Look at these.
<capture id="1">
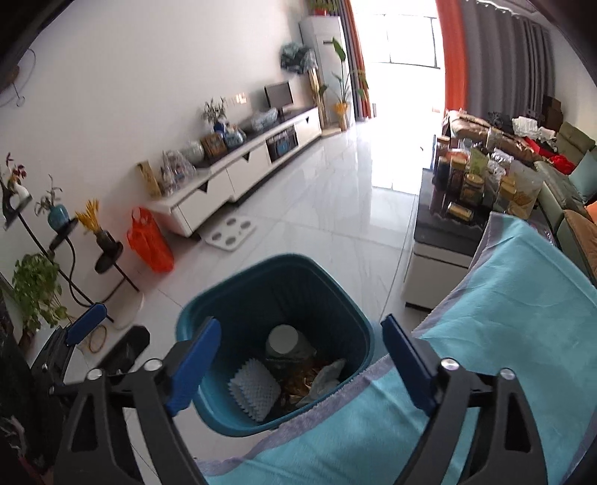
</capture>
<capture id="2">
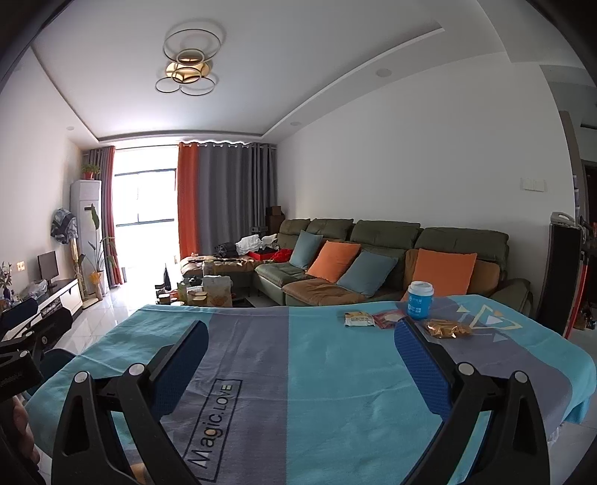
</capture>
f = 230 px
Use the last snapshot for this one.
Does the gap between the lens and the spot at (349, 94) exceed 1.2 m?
yes
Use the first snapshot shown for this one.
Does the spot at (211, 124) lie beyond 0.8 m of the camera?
yes
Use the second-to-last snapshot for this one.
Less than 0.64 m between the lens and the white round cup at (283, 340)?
yes
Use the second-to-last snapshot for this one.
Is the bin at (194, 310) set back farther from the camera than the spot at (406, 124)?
no
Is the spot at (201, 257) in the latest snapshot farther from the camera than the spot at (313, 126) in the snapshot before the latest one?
yes
